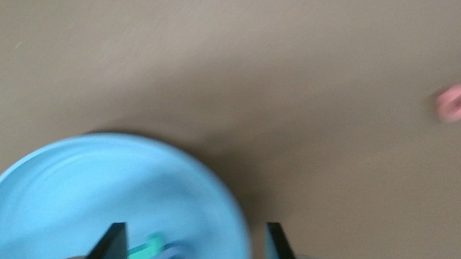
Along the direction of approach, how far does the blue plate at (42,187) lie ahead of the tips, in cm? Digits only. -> 5.2
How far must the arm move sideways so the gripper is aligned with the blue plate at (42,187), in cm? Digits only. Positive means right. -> -11.5
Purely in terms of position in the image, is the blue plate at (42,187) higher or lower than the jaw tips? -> higher
